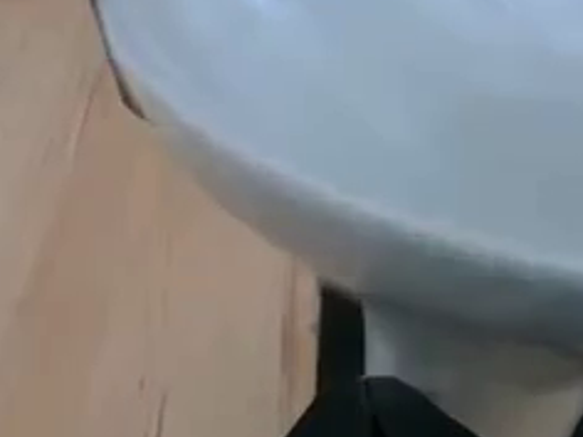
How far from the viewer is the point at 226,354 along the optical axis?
25.7 centimetres

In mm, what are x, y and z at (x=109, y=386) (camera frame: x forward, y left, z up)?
(245, 56, -52)

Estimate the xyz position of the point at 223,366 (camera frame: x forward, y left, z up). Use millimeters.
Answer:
(253, 22, -48)

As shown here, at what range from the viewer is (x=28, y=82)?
1.220 feet

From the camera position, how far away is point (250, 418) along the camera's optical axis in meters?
0.239

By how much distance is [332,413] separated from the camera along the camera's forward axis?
88mm

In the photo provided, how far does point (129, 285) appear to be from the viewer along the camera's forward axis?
0.278 meters

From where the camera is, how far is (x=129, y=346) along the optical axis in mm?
258

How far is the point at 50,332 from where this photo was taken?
261 mm

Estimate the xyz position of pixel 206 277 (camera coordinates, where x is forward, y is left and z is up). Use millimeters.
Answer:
(283, 30, -21)

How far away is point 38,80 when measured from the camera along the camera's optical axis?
374mm

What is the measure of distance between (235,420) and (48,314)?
0.250ft

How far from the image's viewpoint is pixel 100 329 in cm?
26.3

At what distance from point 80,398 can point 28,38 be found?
22.4 centimetres
